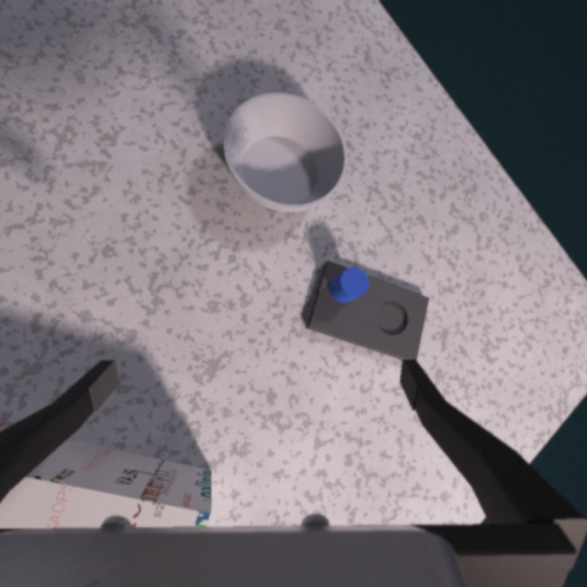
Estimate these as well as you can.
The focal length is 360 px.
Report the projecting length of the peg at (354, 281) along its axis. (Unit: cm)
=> 2.3cm
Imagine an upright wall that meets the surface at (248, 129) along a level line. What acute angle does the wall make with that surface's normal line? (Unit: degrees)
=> 61°
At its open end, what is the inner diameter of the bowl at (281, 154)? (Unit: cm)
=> 7.7cm
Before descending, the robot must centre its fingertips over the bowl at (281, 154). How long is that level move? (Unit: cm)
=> 14.0cm
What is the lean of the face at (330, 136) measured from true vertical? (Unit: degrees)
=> 15°
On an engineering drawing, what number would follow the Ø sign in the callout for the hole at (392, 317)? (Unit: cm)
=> 2.5cm
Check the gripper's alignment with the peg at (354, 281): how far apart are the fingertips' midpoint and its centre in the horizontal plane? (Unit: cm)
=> 8.6cm
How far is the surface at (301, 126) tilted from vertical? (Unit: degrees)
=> 29°
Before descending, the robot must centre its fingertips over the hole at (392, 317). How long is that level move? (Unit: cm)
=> 10.9cm
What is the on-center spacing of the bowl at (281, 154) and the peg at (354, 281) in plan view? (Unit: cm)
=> 9.5cm
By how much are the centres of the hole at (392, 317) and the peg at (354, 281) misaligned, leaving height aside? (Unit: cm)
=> 4.1cm
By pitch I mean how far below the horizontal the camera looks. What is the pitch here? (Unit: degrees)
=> 74°
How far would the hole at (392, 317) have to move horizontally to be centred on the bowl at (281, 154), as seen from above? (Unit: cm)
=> 13.1cm
